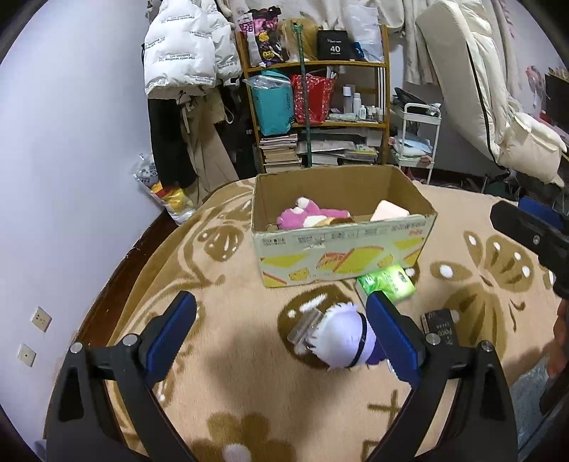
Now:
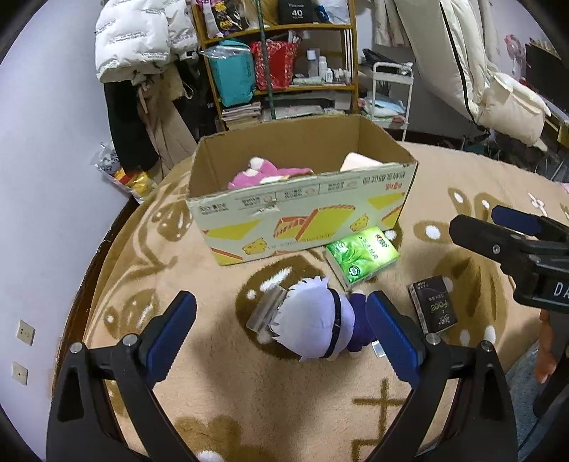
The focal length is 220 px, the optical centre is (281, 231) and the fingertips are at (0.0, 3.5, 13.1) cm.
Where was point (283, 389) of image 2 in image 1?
[311, 393]
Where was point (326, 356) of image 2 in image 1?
[351, 366]
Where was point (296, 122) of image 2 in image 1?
[338, 169]
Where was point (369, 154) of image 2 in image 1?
[398, 202]
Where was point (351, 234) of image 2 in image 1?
[377, 269]
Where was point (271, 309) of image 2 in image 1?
[308, 327]
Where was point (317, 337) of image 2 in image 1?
[345, 350]
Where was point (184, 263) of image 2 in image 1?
[232, 282]
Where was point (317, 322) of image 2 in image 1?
[347, 337]
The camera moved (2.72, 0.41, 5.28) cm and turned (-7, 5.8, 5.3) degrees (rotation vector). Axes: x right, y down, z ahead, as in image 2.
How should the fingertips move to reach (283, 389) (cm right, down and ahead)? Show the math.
In image 1: (311, 393)
Lens distortion: too large to triangulate
Estimated depth ≈ 17.4 cm
Right of the camera ≈ 0.2 cm
Down from the camera ≈ 15.4 cm
From the fingertips = (right, down, depth) − fingertips = (0.2, 15.4, 17.4) − (0.0, 3.5, 13.1) = (0.2, 11.9, 4.3) cm
Between the fingers? no
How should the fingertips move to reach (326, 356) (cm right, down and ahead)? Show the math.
In image 1: (351, 366)
Lens distortion: too large to triangulate
Estimated depth ≈ 17.2 cm
Right of the camera ≈ 4.1 cm
Down from the camera ≈ 11.2 cm
From the fingertips = (right, down, depth) − fingertips = (4.1, 11.2, 17.2) − (0.0, 3.5, 13.1) = (4.1, 7.7, 4.1) cm
Between the fingers? no
